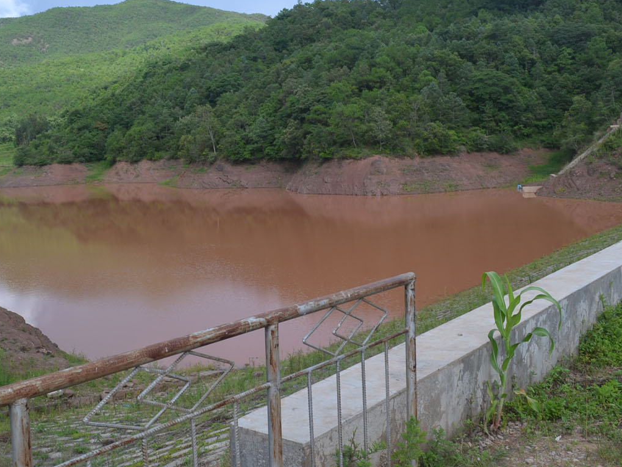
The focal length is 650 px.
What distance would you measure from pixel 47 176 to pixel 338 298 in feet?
183

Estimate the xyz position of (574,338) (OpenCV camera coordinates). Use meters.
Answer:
(2.11, 0.84, 5.41)

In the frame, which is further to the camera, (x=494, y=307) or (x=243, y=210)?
(x=243, y=210)

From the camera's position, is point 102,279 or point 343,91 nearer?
point 102,279

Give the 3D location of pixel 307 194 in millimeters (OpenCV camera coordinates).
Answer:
(-262, -2372, 39634)

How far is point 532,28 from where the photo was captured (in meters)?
49.5

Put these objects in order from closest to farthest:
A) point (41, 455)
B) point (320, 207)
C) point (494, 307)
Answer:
point (494, 307) < point (41, 455) < point (320, 207)

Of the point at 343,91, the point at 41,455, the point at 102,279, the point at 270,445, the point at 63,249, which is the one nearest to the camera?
the point at 270,445

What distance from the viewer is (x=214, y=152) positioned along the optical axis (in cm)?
4778

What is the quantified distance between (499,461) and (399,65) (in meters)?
45.8

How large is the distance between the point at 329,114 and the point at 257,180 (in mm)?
7182

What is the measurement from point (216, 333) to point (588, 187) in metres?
32.8

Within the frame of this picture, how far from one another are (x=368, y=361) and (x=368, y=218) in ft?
81.6

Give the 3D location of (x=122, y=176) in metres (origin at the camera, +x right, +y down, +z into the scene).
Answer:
(-15.60, -4.74, 53.20)

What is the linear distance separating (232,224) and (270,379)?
26687mm

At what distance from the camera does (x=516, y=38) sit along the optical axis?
157 feet

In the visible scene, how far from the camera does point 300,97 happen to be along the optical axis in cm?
4497

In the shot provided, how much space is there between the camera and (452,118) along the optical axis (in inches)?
1605

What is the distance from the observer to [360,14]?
71317 mm

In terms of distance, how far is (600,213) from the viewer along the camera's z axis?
26755mm

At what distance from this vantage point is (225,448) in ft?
12.9

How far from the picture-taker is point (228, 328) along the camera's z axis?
2.31 metres

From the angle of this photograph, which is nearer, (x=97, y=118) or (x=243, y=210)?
(x=243, y=210)
